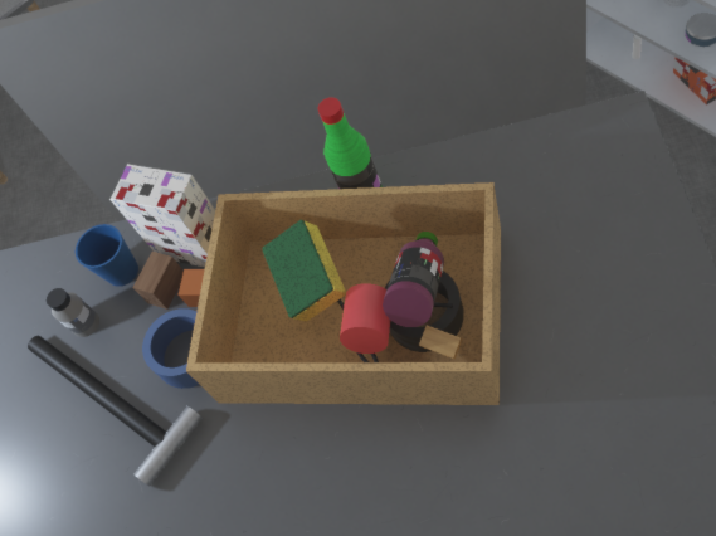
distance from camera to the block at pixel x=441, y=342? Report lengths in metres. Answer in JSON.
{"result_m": 1.16}
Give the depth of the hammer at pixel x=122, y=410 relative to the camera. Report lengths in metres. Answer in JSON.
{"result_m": 1.25}
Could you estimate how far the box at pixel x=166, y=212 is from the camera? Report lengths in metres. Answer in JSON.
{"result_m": 1.22}
